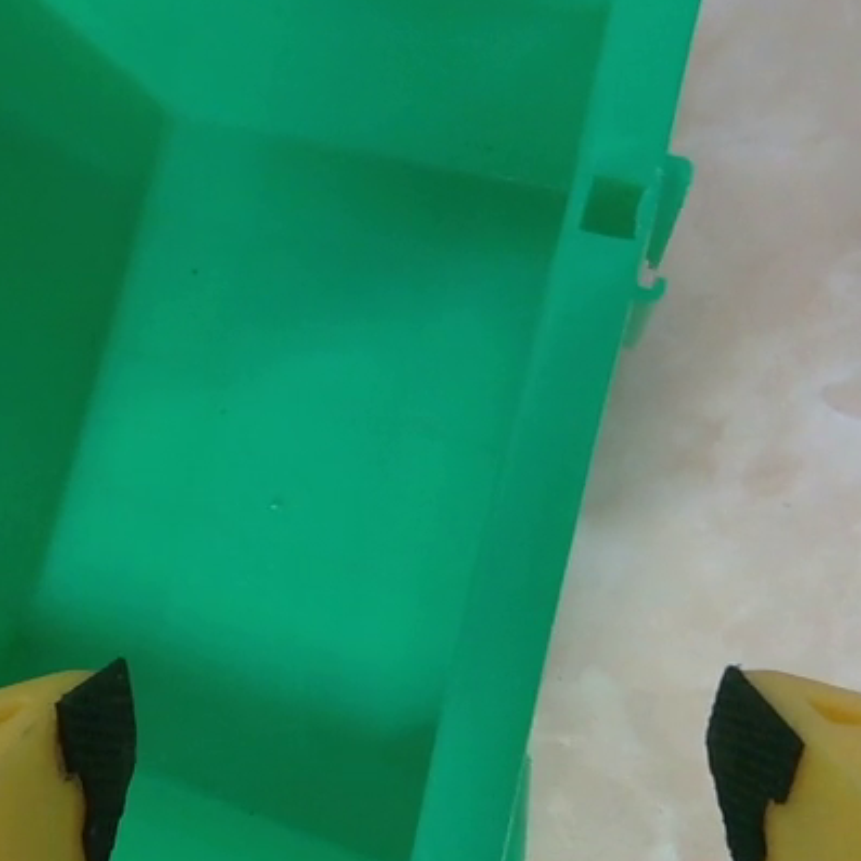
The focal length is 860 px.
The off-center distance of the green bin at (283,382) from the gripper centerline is 2.8 cm left.
